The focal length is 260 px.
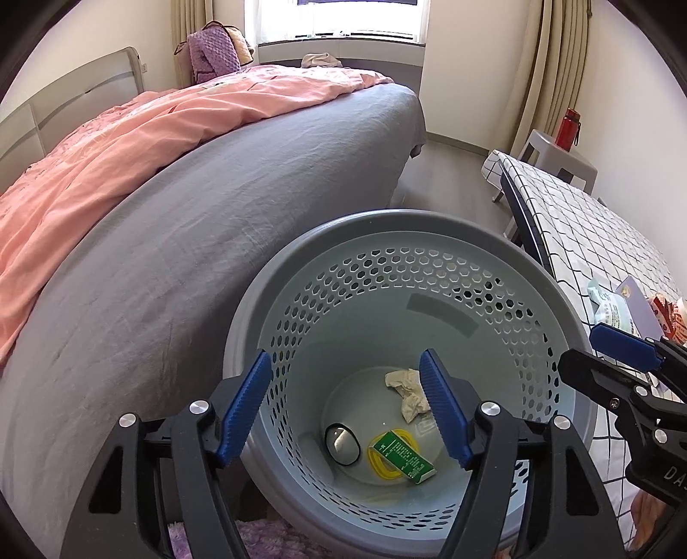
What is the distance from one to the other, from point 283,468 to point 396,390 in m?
0.280

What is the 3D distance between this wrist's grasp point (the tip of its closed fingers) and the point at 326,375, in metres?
0.208

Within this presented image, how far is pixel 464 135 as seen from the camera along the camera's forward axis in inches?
60.77

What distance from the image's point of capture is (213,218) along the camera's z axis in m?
0.202

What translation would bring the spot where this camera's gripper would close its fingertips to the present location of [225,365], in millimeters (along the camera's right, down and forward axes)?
(-66, 5, 2)

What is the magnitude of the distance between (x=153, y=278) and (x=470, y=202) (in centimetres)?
137.8

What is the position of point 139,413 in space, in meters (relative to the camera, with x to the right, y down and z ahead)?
(-0.132, 0.077, 0.118)

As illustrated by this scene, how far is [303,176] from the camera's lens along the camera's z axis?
274 mm

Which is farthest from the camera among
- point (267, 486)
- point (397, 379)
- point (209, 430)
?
point (397, 379)

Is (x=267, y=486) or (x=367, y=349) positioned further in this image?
(x=367, y=349)

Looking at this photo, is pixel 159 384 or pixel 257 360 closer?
pixel 257 360

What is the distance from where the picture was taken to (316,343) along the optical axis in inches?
10.40

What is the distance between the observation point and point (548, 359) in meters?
0.173

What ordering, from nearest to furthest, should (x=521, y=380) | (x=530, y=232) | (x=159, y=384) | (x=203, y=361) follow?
(x=159, y=384) < (x=203, y=361) < (x=521, y=380) < (x=530, y=232)

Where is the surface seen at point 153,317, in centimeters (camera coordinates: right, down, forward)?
(-13.0, 1.6, 14.5)

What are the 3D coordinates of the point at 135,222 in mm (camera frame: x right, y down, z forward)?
(-193, -66, 181)

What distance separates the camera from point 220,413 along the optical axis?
72 mm

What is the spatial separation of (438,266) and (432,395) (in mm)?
183

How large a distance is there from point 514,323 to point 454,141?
192.1 cm

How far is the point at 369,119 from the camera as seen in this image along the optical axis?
1.436ft

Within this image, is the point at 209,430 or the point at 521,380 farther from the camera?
the point at 521,380

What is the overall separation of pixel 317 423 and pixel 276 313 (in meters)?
0.219

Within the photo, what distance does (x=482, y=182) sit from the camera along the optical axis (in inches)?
53.29

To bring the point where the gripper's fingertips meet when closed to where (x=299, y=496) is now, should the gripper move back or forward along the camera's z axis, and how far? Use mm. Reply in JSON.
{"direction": "back", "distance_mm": 37}

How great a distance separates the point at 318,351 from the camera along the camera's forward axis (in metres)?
0.275

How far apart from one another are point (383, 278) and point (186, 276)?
18.7cm

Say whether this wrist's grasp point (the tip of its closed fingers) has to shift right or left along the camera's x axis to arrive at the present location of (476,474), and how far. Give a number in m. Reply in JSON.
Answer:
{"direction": "right", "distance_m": 0.036}
